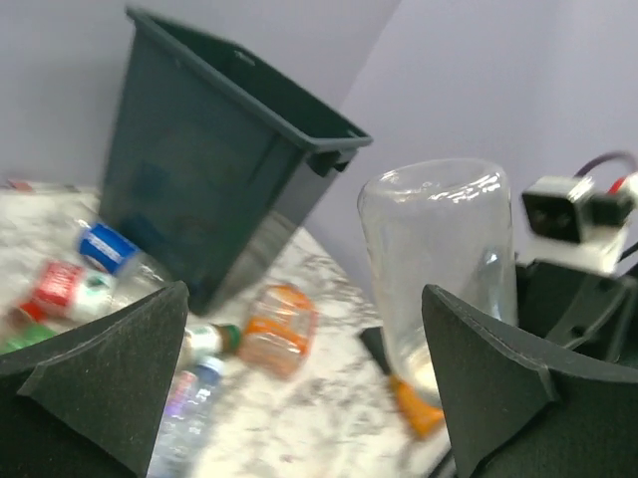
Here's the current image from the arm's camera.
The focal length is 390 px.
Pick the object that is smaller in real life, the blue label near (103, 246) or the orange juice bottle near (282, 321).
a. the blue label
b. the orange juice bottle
a
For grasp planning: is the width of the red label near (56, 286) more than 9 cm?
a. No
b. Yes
a
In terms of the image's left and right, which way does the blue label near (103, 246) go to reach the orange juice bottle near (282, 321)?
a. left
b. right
b
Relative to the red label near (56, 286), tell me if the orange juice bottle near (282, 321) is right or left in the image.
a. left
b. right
b
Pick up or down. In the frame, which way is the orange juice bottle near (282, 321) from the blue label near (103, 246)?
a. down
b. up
a
